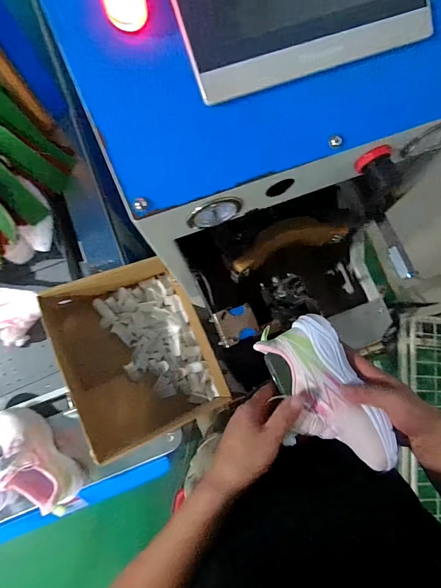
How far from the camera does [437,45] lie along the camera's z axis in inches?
11.27

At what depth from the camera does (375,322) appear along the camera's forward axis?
0.697m

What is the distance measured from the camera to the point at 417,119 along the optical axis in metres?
0.301

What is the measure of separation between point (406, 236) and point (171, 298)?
0.919 meters

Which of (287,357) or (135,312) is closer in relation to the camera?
(287,357)

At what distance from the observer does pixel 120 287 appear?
75.4cm

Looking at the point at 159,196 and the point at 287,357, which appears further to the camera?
the point at 287,357

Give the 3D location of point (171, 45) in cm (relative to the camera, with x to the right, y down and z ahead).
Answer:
(-3.5, -18.6, 26.8)

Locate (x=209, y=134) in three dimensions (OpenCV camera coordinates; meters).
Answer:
(-0.008, -0.130, 0.288)

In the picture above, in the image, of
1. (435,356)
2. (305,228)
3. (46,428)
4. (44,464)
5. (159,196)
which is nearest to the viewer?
(159,196)

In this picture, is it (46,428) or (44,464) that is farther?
(46,428)

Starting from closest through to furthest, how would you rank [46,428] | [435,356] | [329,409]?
[329,409], [46,428], [435,356]

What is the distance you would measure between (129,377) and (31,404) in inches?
8.04

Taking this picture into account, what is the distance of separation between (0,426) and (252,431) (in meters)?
0.551

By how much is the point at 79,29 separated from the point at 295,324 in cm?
37.1

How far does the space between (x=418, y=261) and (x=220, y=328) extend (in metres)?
0.974

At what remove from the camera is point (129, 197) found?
290mm

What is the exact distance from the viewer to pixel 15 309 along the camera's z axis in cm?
77.0

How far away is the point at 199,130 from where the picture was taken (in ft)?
0.940

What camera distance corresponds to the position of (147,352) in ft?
2.401

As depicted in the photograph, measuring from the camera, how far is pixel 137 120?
280mm

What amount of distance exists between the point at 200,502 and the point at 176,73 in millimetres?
403

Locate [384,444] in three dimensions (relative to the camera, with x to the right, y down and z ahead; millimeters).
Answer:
(196, 180, 389)
